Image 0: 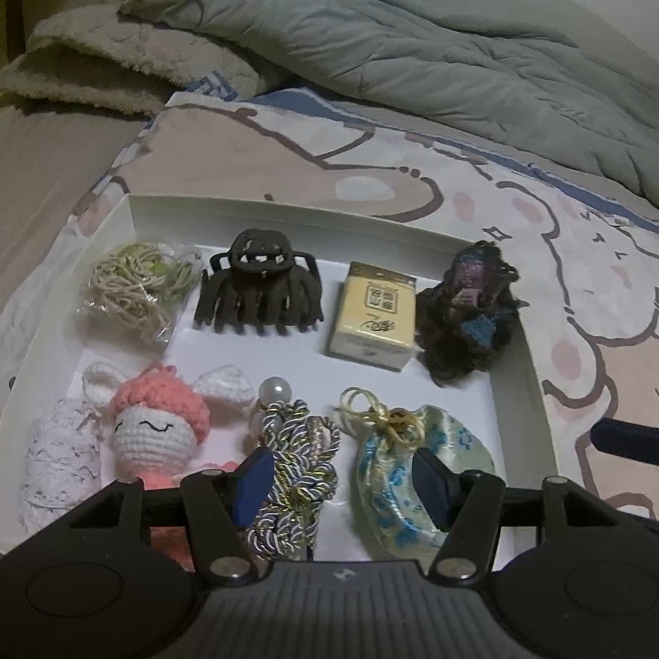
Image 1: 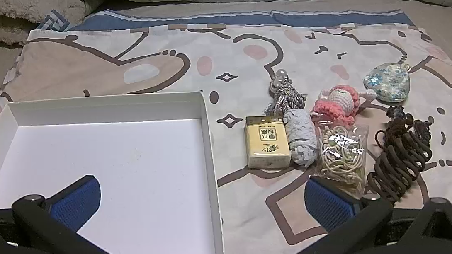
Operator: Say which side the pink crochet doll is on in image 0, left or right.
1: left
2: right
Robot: 1
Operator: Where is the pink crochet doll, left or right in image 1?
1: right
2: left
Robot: 1
